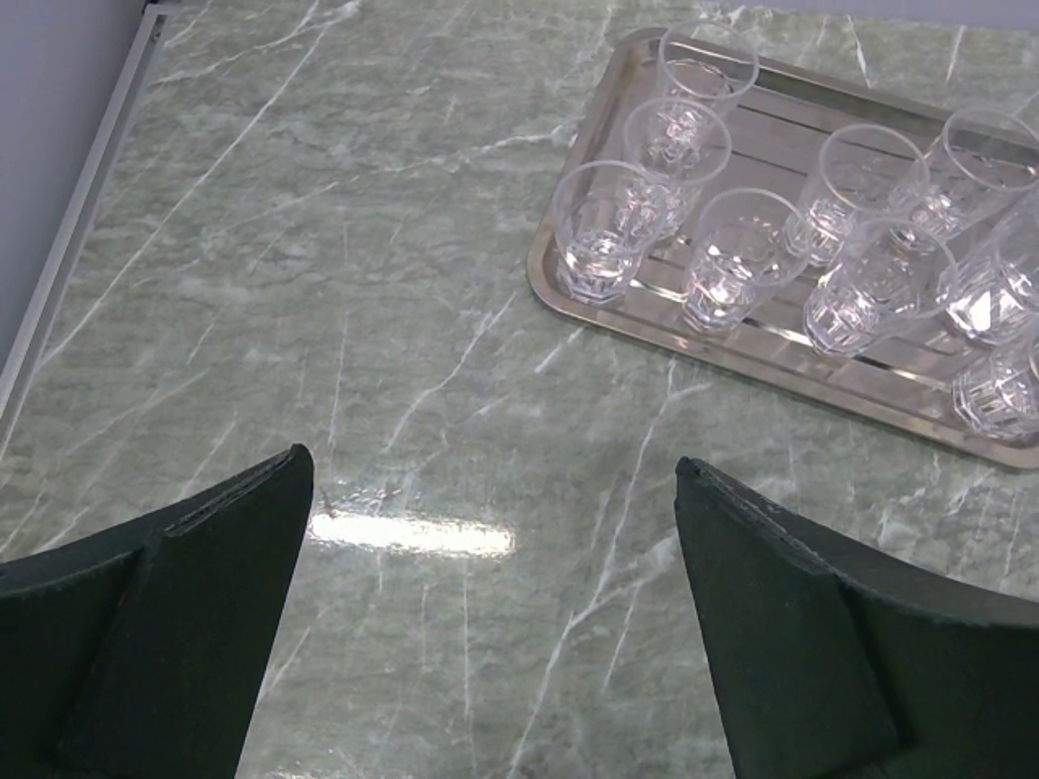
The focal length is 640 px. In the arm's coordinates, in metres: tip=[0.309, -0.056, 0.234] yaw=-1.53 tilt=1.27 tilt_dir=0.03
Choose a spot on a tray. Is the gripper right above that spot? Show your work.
Tray: pixel (567, 301)
Spot straight below the gripper: (489, 576)
Offset right in the picture ≈ 0.044 m
Offset up in the picture ≈ 0.170 m
Picture right, in the arm's axes = (cos(yaw), sin(yaw)) = (cos(-1.53), sin(-1.53)) = (0.041, -0.999)
Picture up, in the arm's axes = (-sin(yaw), cos(yaw)) = (0.999, 0.041)
Move = offset right × picture right + offset up × picture up = 0.044 × (0.041, -0.999) + 0.170 × (0.999, 0.041) = (0.172, -0.037) m
New position = tip + move = (0.309, -0.056) + (0.172, -0.037) = (0.481, -0.093) m
Length of the move = √(0.172² + (-0.037)²) = 0.176 m
Lined up (within 0.02 m)? 0.176 ≥ 0.02, so no
